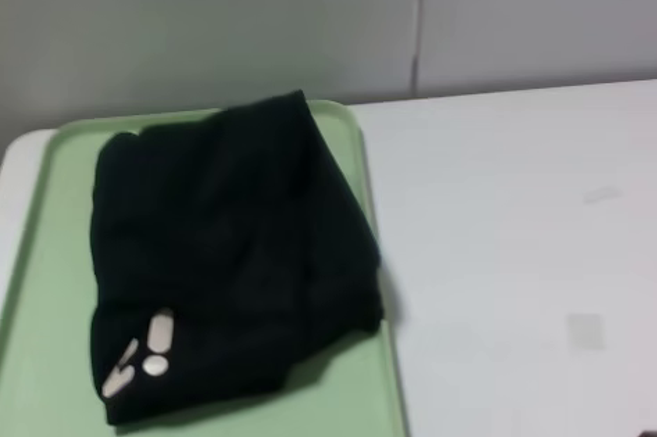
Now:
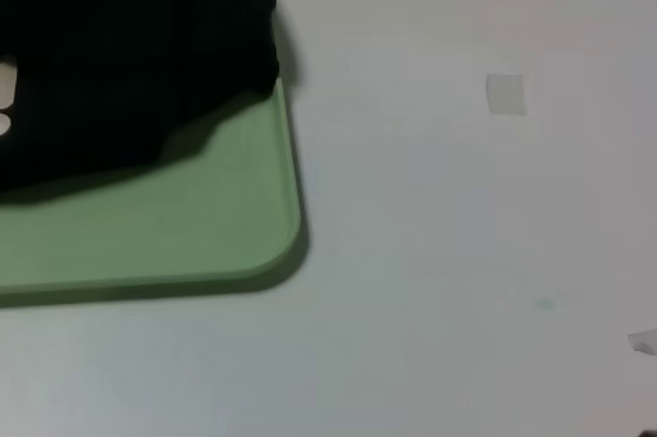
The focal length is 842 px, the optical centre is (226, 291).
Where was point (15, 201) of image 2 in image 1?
[166, 424]
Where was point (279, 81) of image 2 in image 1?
[384, 322]
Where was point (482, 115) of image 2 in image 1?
[565, 349]
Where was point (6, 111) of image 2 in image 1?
[164, 354]
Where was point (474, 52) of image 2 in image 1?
[554, 292]
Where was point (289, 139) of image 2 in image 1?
[394, 370]
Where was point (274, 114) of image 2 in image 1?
[380, 348]
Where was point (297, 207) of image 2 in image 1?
[404, 430]
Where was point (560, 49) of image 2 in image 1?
[632, 289]
